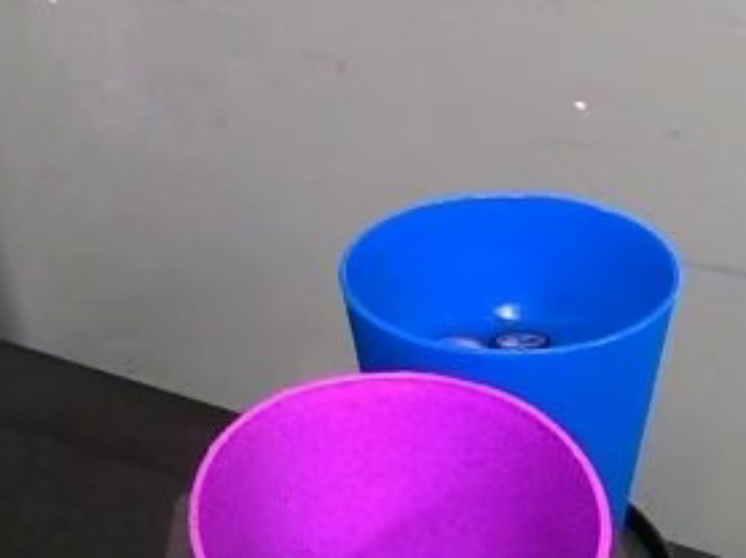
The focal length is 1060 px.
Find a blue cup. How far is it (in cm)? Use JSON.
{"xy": [538, 296], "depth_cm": 23.4}
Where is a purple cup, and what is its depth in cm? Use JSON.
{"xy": [401, 535], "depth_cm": 16.0}
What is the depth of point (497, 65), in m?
0.615
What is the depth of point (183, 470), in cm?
41.6
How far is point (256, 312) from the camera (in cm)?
81.8
